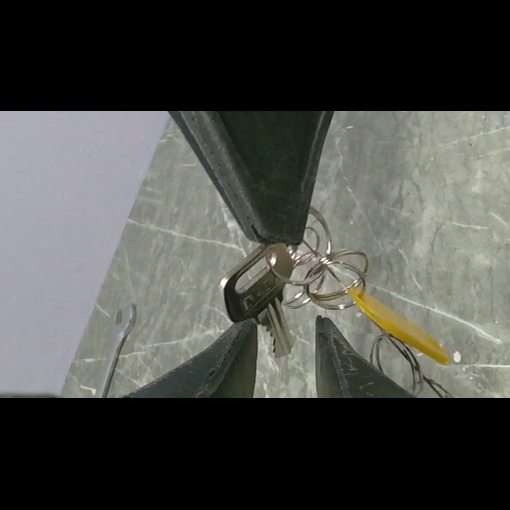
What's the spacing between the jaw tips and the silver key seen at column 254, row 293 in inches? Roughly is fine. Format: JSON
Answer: {"estimate_in": 1}
